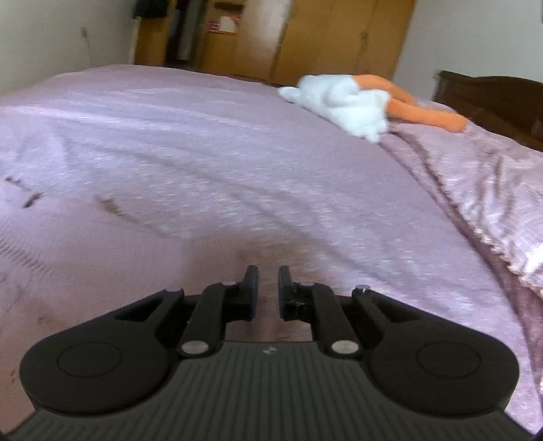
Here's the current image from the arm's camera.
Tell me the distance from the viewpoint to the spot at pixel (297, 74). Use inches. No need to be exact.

85

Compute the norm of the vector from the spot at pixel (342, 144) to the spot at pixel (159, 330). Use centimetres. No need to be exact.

59

